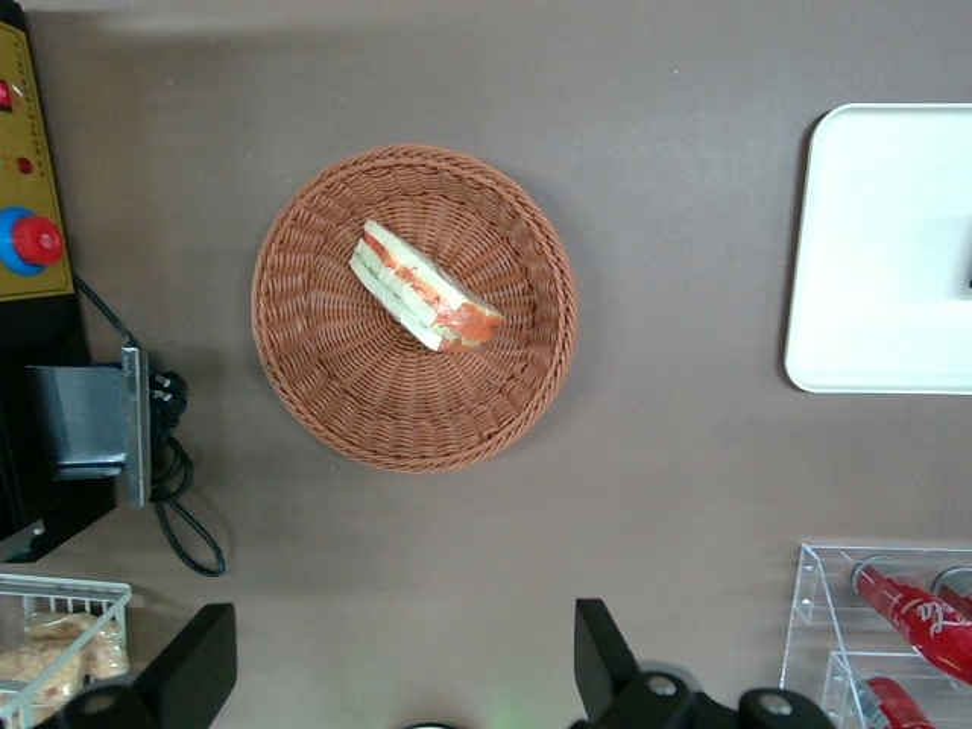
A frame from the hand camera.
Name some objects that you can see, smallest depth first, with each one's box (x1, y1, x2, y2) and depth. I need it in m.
packaged bread: [349, 220, 504, 351]; 0.460 m
red soda can: [852, 556, 972, 683]; 0.507 m
white tray: [785, 105, 972, 393]; 0.567 m
brown wicker basket: [252, 146, 577, 472]; 0.579 m
packaged bread: [0, 639, 85, 715]; 0.607 m
packaged bread: [26, 612, 131, 679]; 0.631 m
clear plastic bin: [781, 545, 972, 729]; 0.641 m

